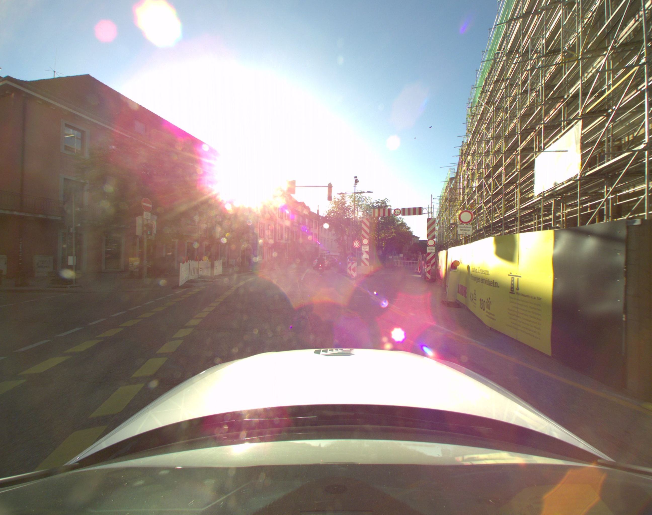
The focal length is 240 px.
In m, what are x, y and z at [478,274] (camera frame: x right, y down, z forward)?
(3.79, 0.48, 6.26)

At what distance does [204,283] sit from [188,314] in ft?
22.9

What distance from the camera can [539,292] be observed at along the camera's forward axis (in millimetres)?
4012

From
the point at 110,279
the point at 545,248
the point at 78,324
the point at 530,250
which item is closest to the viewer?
the point at 545,248

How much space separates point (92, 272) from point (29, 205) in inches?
207

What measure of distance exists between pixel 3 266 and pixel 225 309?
692 inches

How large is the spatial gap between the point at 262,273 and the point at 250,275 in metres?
2.99

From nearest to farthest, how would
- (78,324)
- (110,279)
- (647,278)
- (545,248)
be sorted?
1. (647,278)
2. (545,248)
3. (78,324)
4. (110,279)

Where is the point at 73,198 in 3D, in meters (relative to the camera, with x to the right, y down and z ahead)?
(-17.88, -3.98, 16.99)

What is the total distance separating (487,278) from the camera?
5540 mm

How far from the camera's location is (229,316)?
591 centimetres

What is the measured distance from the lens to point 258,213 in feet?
124

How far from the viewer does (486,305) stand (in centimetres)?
550

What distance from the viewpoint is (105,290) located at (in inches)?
414

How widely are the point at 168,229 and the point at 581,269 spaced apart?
1819cm

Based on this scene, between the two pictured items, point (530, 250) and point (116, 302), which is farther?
point (116, 302)

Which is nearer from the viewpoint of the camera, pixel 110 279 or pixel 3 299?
pixel 3 299

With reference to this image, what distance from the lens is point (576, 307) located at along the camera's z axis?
3.44 meters

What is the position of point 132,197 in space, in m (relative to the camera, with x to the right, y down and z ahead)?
(-10.58, -3.09, 13.04)

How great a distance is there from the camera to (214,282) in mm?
12688

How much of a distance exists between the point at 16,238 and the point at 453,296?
2366 centimetres

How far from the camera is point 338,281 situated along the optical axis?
14.6 meters
